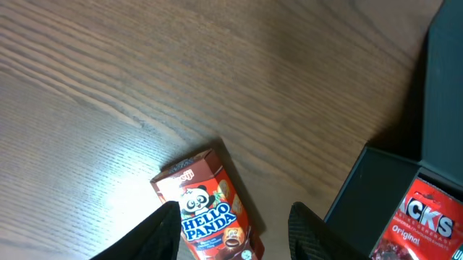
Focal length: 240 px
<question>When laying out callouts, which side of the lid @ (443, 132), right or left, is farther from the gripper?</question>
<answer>right</answer>
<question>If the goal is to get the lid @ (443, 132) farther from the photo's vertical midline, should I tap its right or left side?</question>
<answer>left</answer>
